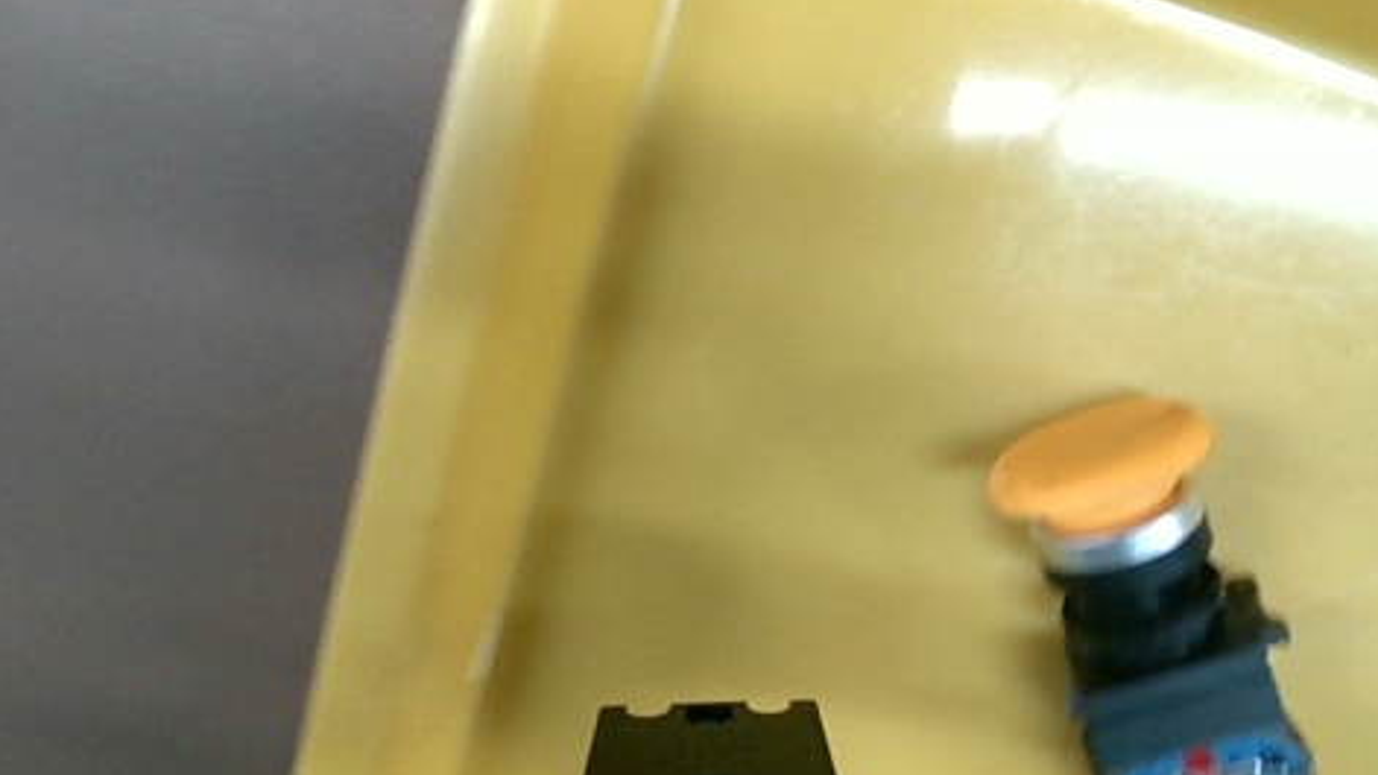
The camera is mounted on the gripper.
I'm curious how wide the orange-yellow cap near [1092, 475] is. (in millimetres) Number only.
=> 39
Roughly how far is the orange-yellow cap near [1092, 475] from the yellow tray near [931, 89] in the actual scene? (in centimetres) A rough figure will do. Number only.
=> 7
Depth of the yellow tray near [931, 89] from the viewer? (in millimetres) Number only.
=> 197
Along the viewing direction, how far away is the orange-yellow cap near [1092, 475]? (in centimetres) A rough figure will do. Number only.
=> 18
